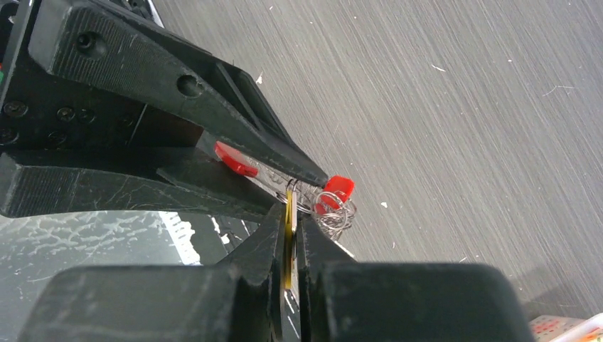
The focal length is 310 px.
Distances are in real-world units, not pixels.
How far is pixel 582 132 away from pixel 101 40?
67.5 centimetres

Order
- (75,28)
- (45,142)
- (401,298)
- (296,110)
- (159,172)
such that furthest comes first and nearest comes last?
(296,110), (159,172), (45,142), (75,28), (401,298)

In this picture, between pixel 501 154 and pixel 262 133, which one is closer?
pixel 262 133

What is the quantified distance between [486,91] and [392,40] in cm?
17.7

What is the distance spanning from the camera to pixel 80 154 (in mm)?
117

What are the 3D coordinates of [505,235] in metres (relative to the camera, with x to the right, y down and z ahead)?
(0.335, 0.098, 0.492)

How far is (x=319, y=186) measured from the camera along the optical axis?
0.155 meters

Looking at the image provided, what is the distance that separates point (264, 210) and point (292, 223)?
39mm

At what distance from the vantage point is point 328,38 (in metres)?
0.499

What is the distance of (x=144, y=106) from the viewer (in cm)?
13.7

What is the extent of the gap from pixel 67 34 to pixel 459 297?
11.1 centimetres

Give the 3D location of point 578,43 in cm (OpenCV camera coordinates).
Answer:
(47.3, -22.0, 51.4)

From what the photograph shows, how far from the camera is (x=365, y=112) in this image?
49.5 cm

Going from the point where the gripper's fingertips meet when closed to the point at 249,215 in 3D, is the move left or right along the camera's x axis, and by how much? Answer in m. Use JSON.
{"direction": "left", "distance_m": 0.021}

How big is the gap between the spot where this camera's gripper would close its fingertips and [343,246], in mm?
354

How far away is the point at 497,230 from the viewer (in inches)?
19.39

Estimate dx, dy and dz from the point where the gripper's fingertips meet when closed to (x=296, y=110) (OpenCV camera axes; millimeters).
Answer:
(2, -120, 342)

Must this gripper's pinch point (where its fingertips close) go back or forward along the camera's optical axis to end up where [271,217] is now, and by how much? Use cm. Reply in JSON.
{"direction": "back", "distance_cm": 2.7}

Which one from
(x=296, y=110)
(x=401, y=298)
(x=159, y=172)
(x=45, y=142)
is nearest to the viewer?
(x=401, y=298)

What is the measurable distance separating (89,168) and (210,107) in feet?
0.162

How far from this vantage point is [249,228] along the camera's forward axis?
478 millimetres

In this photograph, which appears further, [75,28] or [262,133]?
[262,133]

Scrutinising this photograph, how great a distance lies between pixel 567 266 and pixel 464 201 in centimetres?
19.8

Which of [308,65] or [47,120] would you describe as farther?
[308,65]

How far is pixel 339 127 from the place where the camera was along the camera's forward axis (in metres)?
0.492

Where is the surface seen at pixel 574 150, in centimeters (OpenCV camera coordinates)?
(45.9, -4.0, 50.4)

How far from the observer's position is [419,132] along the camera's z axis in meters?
0.497
